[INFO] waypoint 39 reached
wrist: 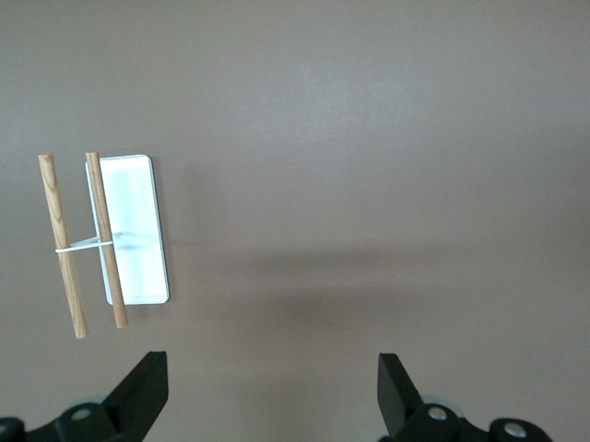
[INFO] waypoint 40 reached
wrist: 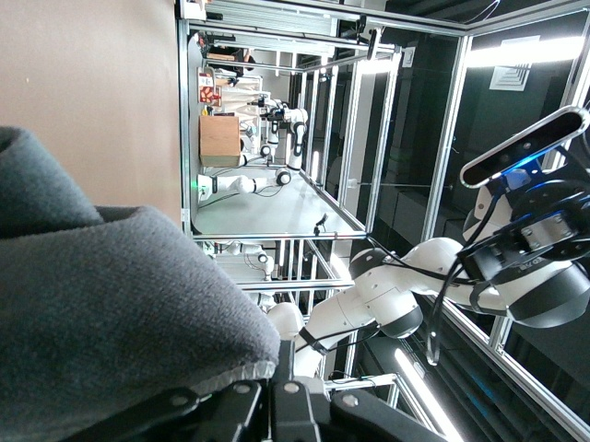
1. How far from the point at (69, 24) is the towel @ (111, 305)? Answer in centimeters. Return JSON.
{"value_cm": 39.6}
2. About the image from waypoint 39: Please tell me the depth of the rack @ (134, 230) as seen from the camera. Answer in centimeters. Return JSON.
{"value_cm": 57.3}
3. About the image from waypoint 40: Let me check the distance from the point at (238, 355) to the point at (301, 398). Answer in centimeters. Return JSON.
{"value_cm": 2.9}
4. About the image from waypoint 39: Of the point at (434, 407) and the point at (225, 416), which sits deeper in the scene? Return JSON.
{"value": "point at (225, 416)"}
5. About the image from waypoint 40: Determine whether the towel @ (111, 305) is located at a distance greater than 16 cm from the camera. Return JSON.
{"value": false}
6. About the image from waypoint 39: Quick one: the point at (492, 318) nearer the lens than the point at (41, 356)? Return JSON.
{"value": true}
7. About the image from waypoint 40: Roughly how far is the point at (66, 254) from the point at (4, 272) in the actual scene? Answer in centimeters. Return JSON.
{"value_cm": 1.8}
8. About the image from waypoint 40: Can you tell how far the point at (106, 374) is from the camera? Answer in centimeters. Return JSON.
{"value_cm": 11.5}
